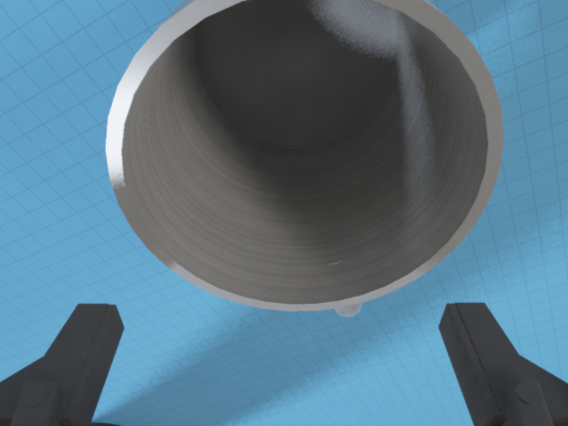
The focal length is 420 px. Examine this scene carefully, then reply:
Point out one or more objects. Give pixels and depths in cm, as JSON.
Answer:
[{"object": "mug", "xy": [304, 139], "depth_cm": 18.4}]

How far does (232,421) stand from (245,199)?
10.80 inches

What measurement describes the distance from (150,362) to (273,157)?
0.657 feet

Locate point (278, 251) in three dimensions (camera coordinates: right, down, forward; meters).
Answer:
(-0.002, 0.012, 0.131)

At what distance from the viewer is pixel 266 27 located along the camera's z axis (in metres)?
0.156

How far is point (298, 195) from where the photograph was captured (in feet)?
0.511

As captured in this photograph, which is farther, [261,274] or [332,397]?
[332,397]

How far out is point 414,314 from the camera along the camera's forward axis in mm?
263

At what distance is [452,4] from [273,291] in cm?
12.3

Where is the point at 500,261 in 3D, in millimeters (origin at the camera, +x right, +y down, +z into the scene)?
(121, 27, 235)

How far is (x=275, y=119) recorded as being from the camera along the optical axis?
0.178 meters

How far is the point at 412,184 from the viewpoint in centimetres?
12.5

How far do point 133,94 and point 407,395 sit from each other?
0.319 m

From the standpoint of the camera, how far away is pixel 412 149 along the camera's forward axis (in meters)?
0.132

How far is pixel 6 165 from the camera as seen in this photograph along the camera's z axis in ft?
0.646

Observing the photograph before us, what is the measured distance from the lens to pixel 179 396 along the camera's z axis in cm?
32.6

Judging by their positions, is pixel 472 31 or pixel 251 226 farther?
pixel 472 31
